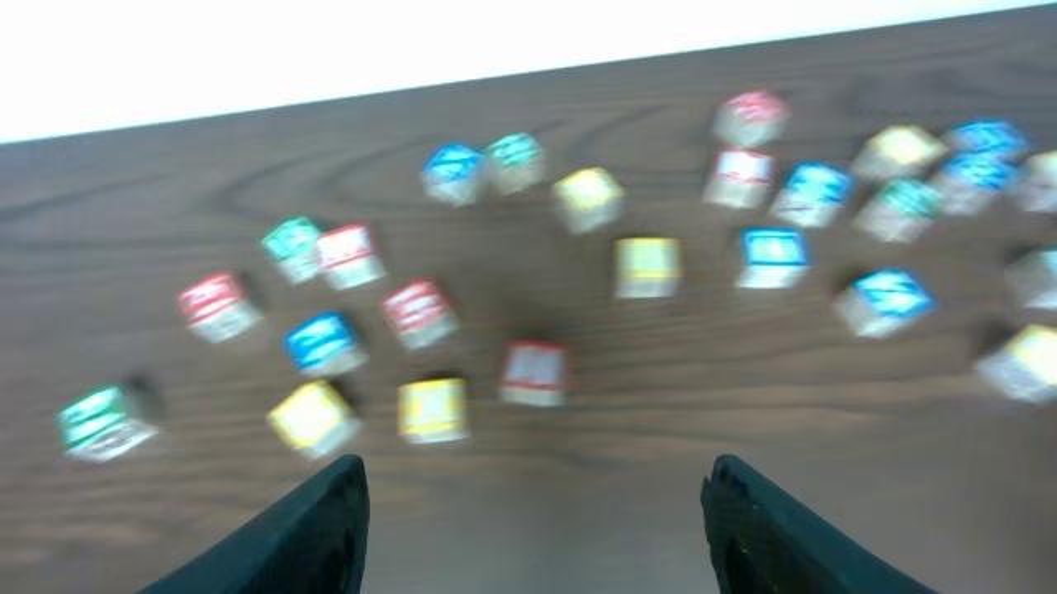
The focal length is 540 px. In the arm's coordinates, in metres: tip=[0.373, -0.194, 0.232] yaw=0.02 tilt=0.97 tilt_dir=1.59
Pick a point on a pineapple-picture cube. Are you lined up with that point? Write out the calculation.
Pineapple-picture cube: at (648, 254)
Going straight down, the gripper lands at: (529, 561)
Offset right in the image ≈ 0.078 m
Offset up in the image ≈ 0.183 m
Image right, in the arm's axes = (cos(yaw), sin(yaw)) = (cos(0.02), sin(0.02)) = (1.000, 0.020)
Image up, in the arm's axes = (-sin(yaw), cos(yaw)) = (-0.020, 1.000)
Move = offset right · image right + offset up · image up = 0.078 · (1.000, 0.020) + 0.183 · (-0.020, 1.000) = (0.074, 0.185) m
New position = tip + move = (0.373, -0.194) + (0.074, 0.185) = (0.447, -0.009) m
Length of the move = √(0.074² + 0.185²) = 0.199 m
Lined up (within 0.02 m)? 0.199 ≥ 0.02, so no
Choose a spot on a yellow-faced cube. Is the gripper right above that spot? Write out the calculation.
Yellow-faced cube: at (314, 421)
Going straight down, the gripper lands at: (529, 561)
Offset right in the image ≈ -0.127 m
Offset up in the image ≈ 0.073 m
Image right, in the arm's axes = (cos(yaw), sin(yaw)) = (cos(0.02), sin(0.02)) = (1.000, 0.020)
Image up, in the arm's axes = (-sin(yaw), cos(yaw)) = (-0.020, 1.000)
Move = offset right · image right + offset up · image up = -0.127 · (1.000, 0.020) + 0.073 · (-0.020, 1.000) = (-0.128, 0.070) m
New position = tip + move = (0.373, -0.194) + (-0.128, 0.070) = (0.245, -0.124) m
Length of the move = √((-0.128)² + 0.070²) = 0.146 m
Lined up (within 0.02 m)? 0.146 ≥ 0.02, so no
